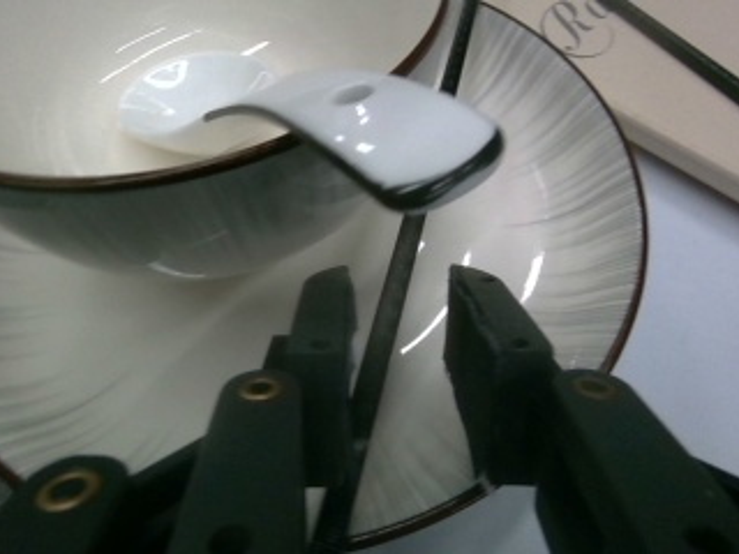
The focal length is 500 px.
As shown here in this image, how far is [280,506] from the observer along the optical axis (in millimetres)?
51

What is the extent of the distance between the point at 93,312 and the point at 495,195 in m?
0.121

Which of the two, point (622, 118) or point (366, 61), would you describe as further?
point (622, 118)

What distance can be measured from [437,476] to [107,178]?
0.254ft

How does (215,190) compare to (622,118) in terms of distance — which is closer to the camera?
(215,190)

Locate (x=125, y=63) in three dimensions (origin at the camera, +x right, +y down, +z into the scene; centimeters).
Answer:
(-6.8, -5.9, 13.6)

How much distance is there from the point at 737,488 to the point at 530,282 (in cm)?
8.0

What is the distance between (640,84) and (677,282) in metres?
0.085

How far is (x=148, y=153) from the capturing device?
0.426 ft

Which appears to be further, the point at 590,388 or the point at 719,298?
the point at 719,298

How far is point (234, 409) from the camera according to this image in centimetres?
6.5

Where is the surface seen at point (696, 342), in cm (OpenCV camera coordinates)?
(9.1, 1.8, 14.3)

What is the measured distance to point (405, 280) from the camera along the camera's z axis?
0.142m

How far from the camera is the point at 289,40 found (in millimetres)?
144

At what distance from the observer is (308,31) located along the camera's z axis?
142 mm

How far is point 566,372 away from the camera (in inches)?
2.85

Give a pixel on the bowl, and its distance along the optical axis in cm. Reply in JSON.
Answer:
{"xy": [1, 79], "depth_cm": 11.4}

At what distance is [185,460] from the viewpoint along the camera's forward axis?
6.6cm

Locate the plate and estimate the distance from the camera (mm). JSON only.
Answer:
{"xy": [555, 208], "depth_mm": 146}

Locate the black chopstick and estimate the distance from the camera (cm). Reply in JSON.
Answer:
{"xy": [393, 303], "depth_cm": 13.8}
